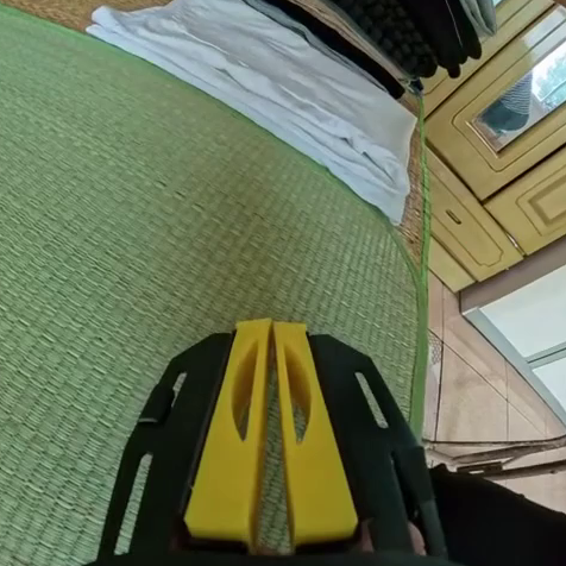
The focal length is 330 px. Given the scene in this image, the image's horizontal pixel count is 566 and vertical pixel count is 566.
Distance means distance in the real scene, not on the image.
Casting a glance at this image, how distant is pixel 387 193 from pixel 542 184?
1.022 metres

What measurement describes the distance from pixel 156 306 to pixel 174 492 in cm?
13.8

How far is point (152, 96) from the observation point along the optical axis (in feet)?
0.890

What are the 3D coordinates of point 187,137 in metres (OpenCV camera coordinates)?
(-0.078, -0.125, 0.266)

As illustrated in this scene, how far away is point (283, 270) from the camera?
24.4 centimetres

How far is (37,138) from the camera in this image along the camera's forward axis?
0.197 m

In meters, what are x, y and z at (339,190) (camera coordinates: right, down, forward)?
(0.056, -0.092, 0.328)

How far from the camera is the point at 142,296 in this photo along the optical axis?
183mm

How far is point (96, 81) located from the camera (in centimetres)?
25.0

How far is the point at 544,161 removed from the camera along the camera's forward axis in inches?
35.87

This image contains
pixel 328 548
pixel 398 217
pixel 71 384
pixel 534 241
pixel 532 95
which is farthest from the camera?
pixel 534 241

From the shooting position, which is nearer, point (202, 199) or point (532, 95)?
point (202, 199)

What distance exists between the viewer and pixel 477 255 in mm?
1332

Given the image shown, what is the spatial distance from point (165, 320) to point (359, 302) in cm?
15.4

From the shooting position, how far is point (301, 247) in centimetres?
26.4

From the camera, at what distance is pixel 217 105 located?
30.5 cm

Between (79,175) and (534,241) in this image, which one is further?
(534,241)

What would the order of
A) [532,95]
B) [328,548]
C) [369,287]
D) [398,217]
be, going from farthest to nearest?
[532,95]
[398,217]
[369,287]
[328,548]

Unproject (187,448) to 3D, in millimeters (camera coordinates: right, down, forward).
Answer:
(-23, 38, 70)

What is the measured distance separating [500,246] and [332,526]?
149.6 cm

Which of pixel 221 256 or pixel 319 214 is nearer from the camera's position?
pixel 221 256

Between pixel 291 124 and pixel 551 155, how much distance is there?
1.095 metres
